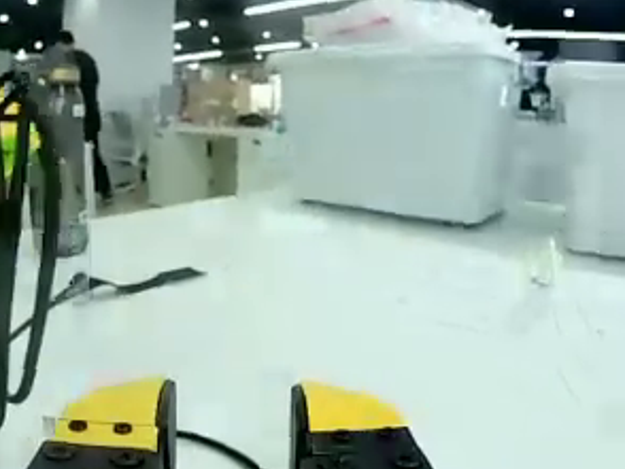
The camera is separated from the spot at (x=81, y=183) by 47.0 cm.
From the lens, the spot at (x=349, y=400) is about 10.2 cm away.
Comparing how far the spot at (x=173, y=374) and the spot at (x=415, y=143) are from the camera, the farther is the spot at (x=415, y=143).
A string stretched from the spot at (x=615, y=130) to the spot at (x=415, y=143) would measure 30.8 cm.
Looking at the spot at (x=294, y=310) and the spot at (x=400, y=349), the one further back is the spot at (x=294, y=310).
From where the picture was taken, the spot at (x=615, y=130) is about 45.0 cm away.
